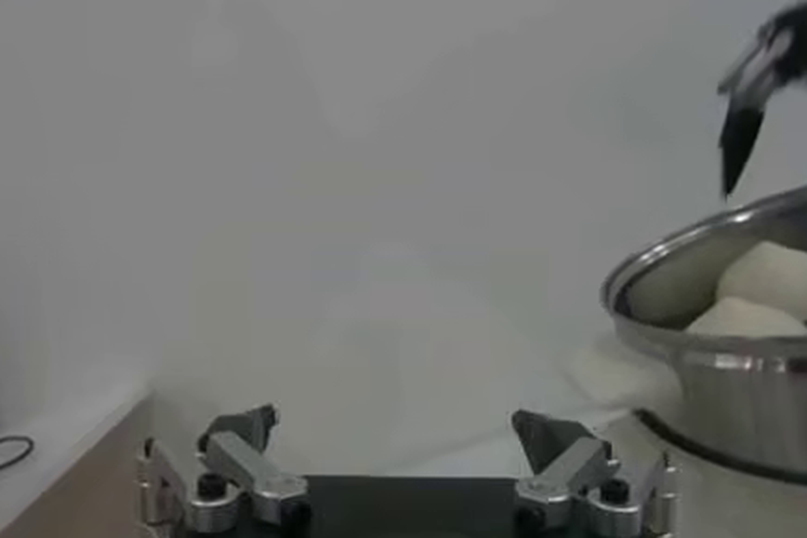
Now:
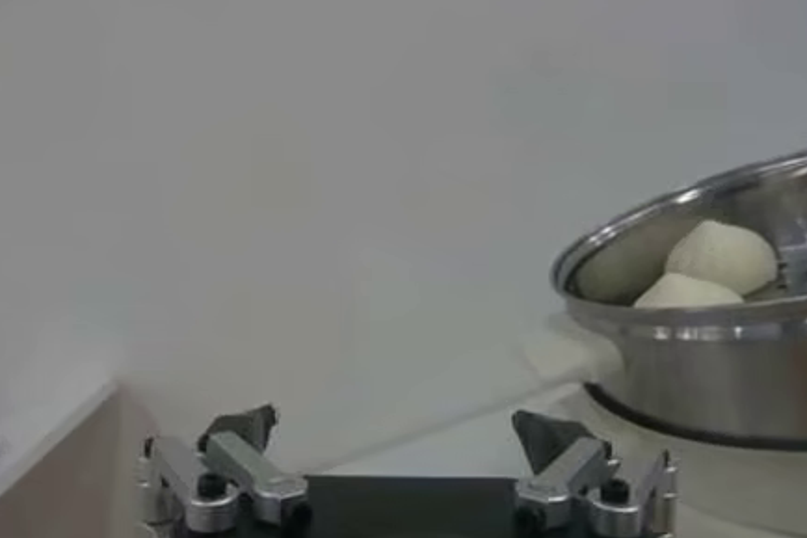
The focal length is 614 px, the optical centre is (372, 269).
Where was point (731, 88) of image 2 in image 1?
[784, 104]
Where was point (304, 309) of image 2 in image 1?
[337, 320]
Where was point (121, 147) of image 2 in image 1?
[161, 153]
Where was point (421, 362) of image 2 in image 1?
[454, 376]
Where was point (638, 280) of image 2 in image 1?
[690, 302]
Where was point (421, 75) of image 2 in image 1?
[463, 86]
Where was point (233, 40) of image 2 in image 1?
[275, 48]
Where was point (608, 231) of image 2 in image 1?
[661, 249]
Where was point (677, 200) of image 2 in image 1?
[733, 219]
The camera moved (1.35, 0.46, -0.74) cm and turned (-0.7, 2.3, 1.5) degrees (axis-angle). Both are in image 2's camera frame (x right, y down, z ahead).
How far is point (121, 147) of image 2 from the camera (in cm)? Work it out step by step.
Same point in image 1: (161, 153)
Lens distortion: small
Corrected for the turn = (161, 153) rotated by (0.7, -2.3, -1.5) degrees = (129, 149)
Disparity in x = 129 − 121 = 8 px, too small to triangulate
Depth by eye ≈ 70.4 cm
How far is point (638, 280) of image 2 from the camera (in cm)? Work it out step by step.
Same point in image 1: (690, 302)
Lens distortion: small
Corrected for the turn = (690, 302) rotated by (0.7, -2.3, -1.5) degrees = (660, 286)
Disparity in x = 660 − 638 = 22 px
Pixels from centre = 660 − 372 = 288 px
Depth = (focal length × move right − pixels from centre × move ahead) / disparity = (614 × 1.35 − 288 × (-0.74)) / 22 = (828.9 − (-213.12)) / 22 = 1042.02 / 22 = 47.4 cm
